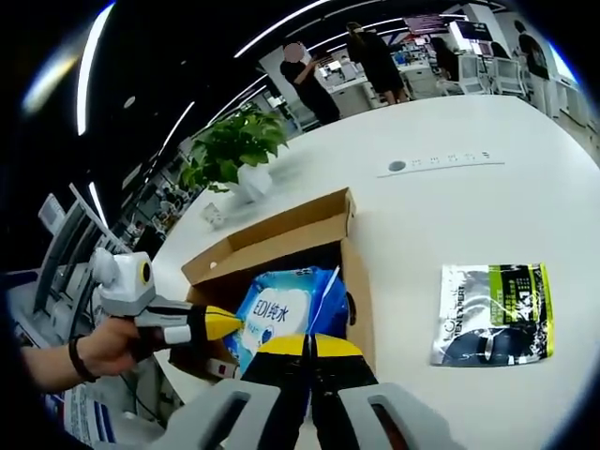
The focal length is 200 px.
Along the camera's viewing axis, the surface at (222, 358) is 0.27 meters out.
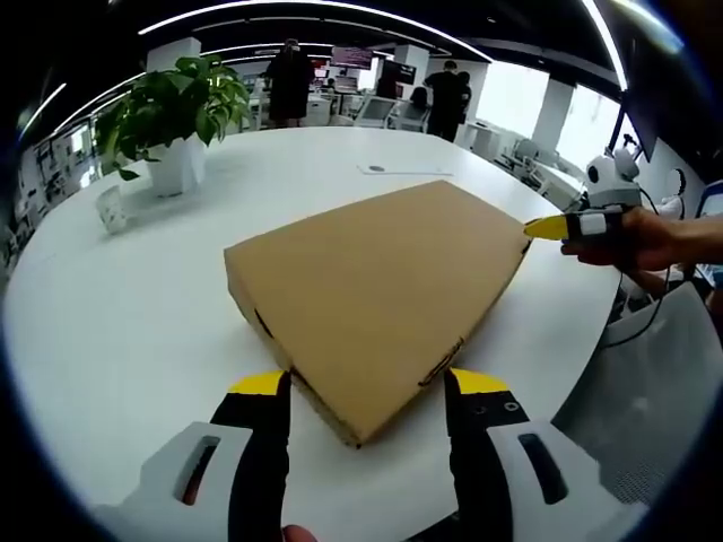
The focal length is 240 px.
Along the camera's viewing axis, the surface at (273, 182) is 0.44 meters out.
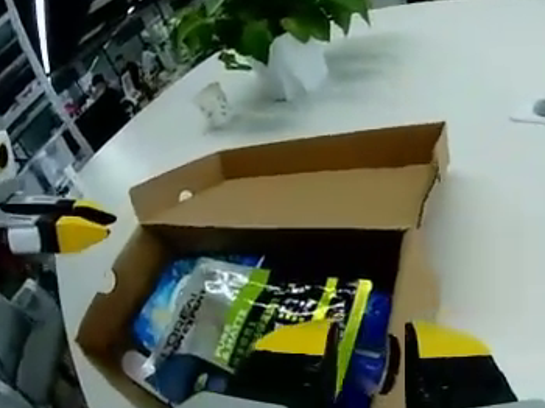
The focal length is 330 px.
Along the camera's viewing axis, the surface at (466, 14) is 0.58 meters out.
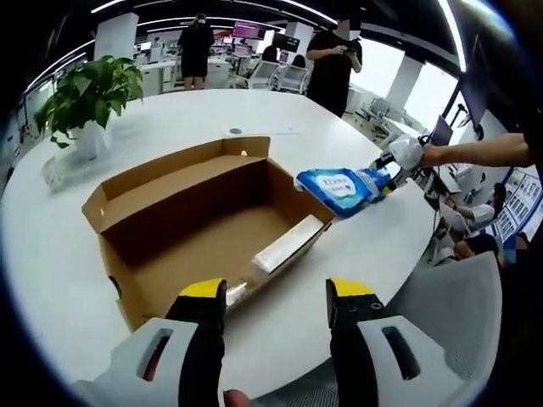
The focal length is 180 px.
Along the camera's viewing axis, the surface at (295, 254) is 0.22 meters out.
